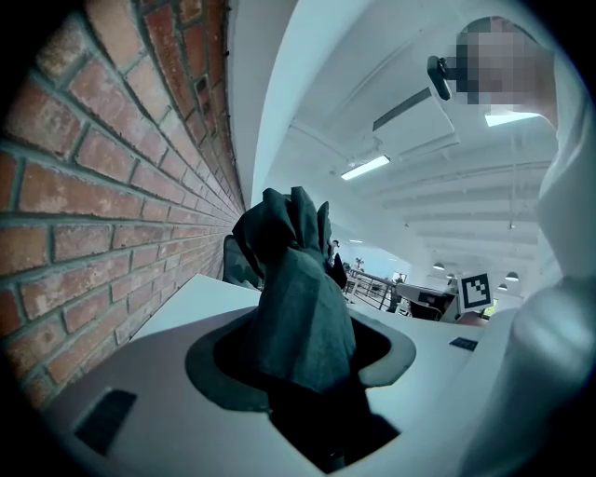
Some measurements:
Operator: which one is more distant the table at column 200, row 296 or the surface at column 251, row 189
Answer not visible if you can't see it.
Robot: The surface at column 251, row 189.
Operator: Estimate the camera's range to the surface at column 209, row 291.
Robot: 0.623 m.
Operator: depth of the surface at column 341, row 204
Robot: 3.765 m.
